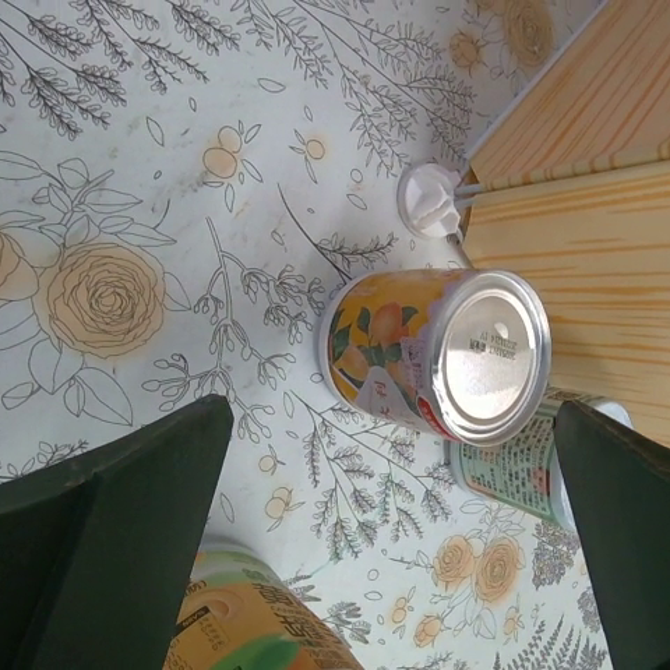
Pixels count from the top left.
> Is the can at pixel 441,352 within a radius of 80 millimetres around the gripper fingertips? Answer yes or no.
yes
